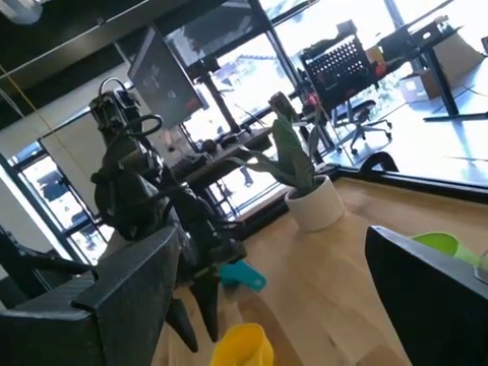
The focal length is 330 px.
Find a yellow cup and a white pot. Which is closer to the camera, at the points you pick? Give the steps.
Yellow cup: pixel (243, 350), depth ≈ 39.8 cm
White pot: pixel (315, 208), depth ≈ 62.1 cm
Compare the depths: 39.8 < 62.1
Closer to the camera: yellow cup
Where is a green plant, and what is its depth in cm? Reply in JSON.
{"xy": [291, 169], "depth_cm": 60.5}
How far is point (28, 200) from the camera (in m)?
3.396
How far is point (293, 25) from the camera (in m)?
3.554
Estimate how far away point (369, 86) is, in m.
2.461
